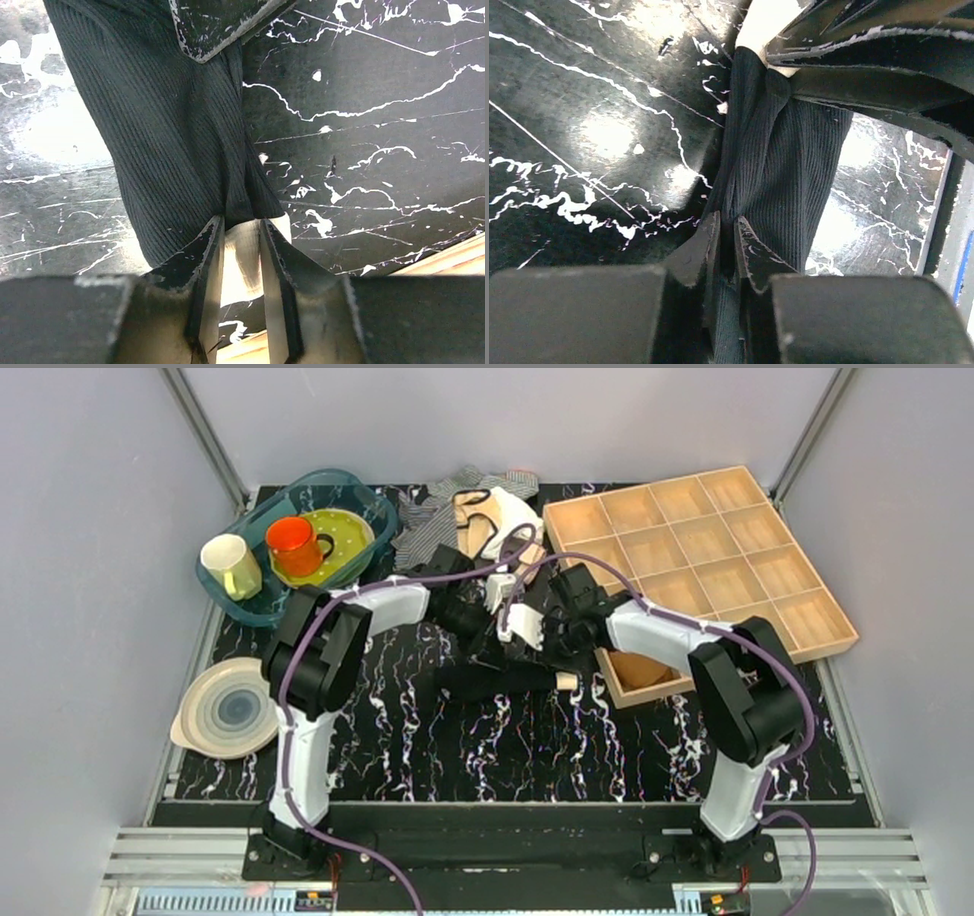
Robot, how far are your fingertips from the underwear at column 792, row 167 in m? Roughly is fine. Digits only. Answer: 0.05
